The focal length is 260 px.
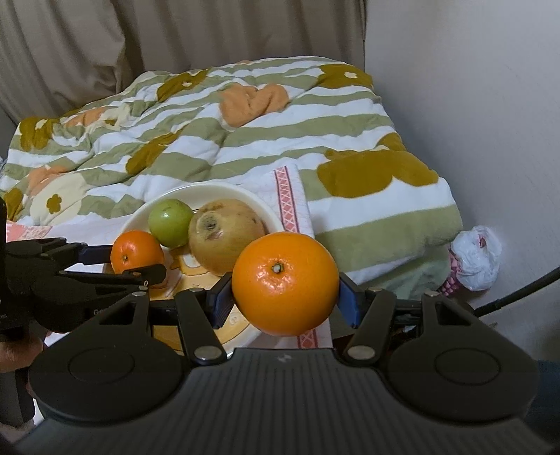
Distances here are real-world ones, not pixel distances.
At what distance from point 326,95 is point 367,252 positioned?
562 millimetres

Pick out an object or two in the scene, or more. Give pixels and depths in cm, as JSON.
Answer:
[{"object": "crumpled white plastic bag", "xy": [478, 257], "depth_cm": 49.1}, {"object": "larger orange", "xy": [285, 284], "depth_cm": 10.7}]

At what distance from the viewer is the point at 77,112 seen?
91.8cm

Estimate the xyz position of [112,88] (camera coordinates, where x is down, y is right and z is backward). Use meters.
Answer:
(-0.667, -0.902, -1.040)

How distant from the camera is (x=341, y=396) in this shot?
42 millimetres

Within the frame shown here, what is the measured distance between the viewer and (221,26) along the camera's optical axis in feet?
3.186

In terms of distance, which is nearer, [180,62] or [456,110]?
[456,110]

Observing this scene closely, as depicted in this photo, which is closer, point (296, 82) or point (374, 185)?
point (374, 185)

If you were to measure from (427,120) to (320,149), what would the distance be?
0.421 m

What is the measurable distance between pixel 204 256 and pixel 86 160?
2.864ft

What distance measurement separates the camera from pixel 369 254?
0.404m

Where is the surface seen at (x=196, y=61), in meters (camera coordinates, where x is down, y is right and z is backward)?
(-0.783, -0.443, -1.112)

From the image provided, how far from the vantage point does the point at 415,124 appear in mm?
779

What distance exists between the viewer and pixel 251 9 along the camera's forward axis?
91.4 centimetres

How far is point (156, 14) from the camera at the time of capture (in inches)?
32.63

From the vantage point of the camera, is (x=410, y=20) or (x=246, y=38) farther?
(x=246, y=38)

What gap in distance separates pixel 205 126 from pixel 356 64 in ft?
2.786

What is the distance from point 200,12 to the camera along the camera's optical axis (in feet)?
2.926
